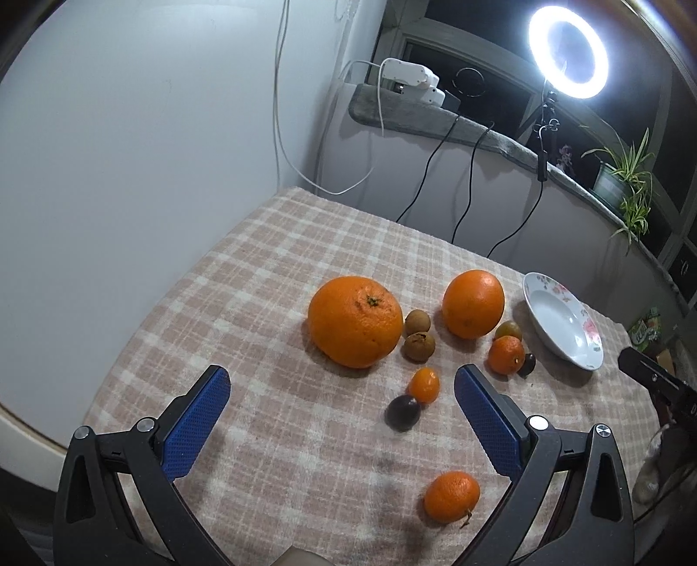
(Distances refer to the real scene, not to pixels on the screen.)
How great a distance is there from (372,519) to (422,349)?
0.141 meters

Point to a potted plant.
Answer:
[623, 183]

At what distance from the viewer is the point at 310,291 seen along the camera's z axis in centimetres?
25.7

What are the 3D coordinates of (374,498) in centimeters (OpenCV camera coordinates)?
(1.9, 13.2, 13.1)

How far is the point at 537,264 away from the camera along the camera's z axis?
550 millimetres

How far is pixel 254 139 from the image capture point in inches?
10.61

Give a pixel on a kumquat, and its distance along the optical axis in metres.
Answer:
(424, 384), 0.184 metres

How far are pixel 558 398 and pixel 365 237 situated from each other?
12.58 inches

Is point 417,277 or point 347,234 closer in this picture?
point 417,277

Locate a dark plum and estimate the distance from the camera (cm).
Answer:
(403, 412), 16.7 cm

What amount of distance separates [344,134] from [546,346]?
0.519 metres

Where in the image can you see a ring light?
(567, 46)

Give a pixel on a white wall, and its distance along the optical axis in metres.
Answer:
(131, 174), 0.126 metres

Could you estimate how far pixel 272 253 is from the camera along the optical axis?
0.286 meters

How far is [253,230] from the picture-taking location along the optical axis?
30.6 centimetres

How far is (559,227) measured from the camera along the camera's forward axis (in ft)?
1.549

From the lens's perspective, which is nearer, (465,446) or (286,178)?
(465,446)

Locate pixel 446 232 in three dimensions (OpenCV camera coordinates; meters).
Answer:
(0.236, -0.130, 0.575)

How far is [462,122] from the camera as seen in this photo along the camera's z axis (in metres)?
0.406

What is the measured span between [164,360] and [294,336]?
0.109m

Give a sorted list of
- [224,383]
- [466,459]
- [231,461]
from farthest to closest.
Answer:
[466,459] → [231,461] → [224,383]

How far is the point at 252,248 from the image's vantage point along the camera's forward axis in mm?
283
